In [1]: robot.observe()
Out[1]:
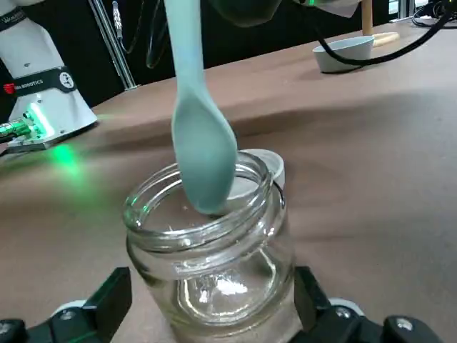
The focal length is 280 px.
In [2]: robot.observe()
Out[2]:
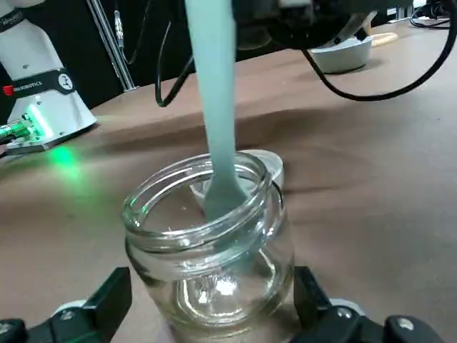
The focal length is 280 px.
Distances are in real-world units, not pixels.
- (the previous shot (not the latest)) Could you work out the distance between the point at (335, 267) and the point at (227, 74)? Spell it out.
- Eighty-four centimetres.
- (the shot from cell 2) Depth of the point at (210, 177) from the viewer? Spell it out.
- Seventeen centimetres.
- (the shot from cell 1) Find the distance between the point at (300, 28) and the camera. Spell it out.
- One hundred ten centimetres.
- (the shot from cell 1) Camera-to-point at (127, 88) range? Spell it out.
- One hundred thirty-one centimetres.
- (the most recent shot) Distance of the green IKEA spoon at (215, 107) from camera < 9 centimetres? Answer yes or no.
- No.
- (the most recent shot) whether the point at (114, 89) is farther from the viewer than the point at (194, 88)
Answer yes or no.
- Yes.
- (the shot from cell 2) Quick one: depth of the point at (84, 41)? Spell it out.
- One hundred thirteen centimetres.
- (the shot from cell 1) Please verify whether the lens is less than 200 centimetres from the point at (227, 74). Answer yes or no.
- Yes.
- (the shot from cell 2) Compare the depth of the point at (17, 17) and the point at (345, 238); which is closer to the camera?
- The point at (345, 238).
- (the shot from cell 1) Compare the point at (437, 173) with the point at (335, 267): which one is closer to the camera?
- The point at (335, 267).
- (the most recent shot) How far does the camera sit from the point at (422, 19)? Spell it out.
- Eighty-four centimetres.
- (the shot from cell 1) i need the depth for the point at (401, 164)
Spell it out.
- Twenty-three centimetres.
